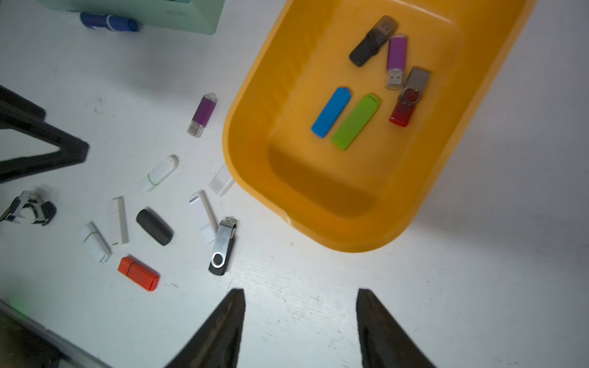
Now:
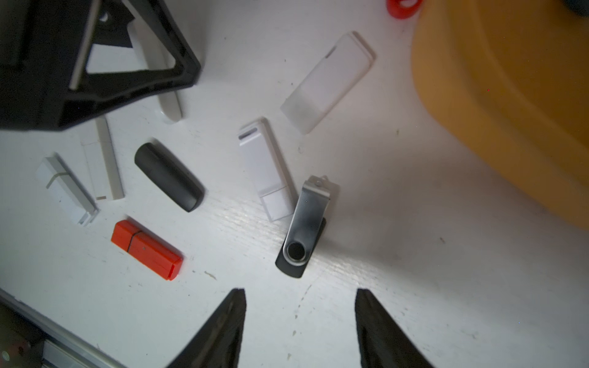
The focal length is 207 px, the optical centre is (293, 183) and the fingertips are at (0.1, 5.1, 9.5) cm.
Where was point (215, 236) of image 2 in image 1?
[178, 259]
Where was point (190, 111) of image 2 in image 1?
[167, 191]
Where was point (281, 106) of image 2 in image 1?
[209, 184]
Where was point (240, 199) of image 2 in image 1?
[191, 235]
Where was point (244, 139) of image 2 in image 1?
[192, 202]
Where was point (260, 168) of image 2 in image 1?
[199, 216]
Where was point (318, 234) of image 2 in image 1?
[228, 248]
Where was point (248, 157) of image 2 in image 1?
[194, 211]
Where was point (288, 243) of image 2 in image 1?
[214, 255]
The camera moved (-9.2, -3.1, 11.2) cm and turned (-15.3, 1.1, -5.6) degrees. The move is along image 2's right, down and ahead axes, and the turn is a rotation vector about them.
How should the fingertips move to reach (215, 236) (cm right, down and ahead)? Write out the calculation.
Same point in image 1: (178, 259)
Lens distortion: small, but non-square pixels can throw off triangulation
Depth ≈ 14.1 cm
Right of the camera ≈ -5.4 cm
Down from the camera ≈ 3.4 cm
From the fingertips = (right, down, depth) − fingertips = (-5.4, 3.4, 14.1) − (0.1, 5.1, 9.5) = (-5.5, -1.7, 4.6) cm
Between the fingers? no
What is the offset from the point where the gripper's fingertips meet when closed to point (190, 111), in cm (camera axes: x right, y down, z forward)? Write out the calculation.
Same point in image 1: (167, 191)
Lens distortion: small
Without the rotation = (167, 191) rotated by (15.3, -1.1, 5.6) degrees = (160, 121)
Disparity in x = 160 − 190 = -30 px
Pixels from centre = 160 − 293 = -133 px
Depth = (focal length × move right − pixels from centre × move ahead) / disparity = (207 × (-9.2) − (-133) × 11.2) / (-30) = (-1904.4 − (-1489.6)) / (-30) = -414.8 / (-30) = 13.8 cm
Right of the camera ≈ -7.0 cm
Down from the camera ≈ -4.4 cm
From the fingertips = (right, down, depth) − fingertips = (-7.0, -4.4, 13.8) − (0.1, 5.1, 9.5) = (-7.1, -9.5, 4.3) cm
Between the fingers? no
